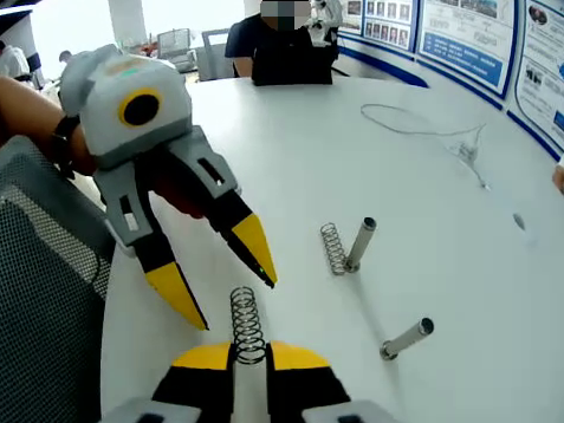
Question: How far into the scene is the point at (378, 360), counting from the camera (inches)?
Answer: 6.2 in.

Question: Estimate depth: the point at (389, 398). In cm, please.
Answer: 13.3 cm.

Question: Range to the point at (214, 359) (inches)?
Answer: 3.1 in.

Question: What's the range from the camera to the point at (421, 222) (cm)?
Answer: 26.5 cm.

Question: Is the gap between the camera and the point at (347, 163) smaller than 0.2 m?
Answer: No.

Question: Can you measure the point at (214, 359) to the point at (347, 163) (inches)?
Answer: 12.3 in.

